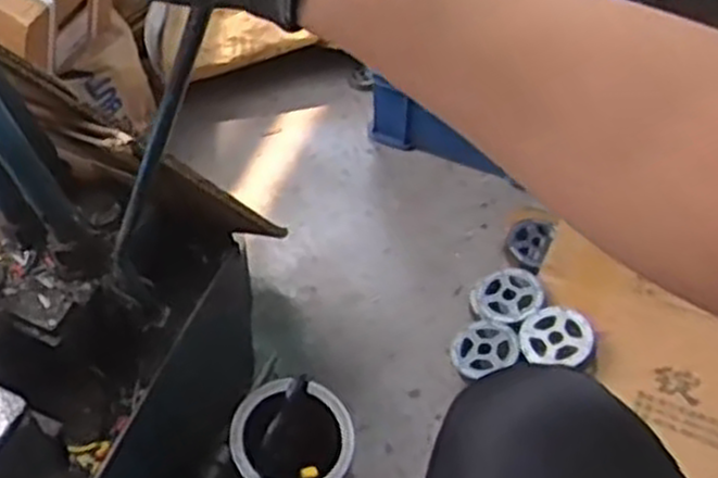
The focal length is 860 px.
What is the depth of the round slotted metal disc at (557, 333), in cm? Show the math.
Opposite edges: (517, 338), (596, 338)
Real size ≈ 9.1 cm
Size in pixels = 596 − 517 = 79 px
Depth = focal length × real size / size in pixels = 860 × 9.1 / 79 = 99.1 cm
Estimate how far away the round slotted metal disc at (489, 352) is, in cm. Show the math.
Opposite edges: (450, 352), (520, 352)
Real size ≈ 8.1 cm
Size in pixels = 520 − 450 = 70 px
Depth = focal length × real size / size in pixels = 860 × 8.1 / 70 = 99.5 cm
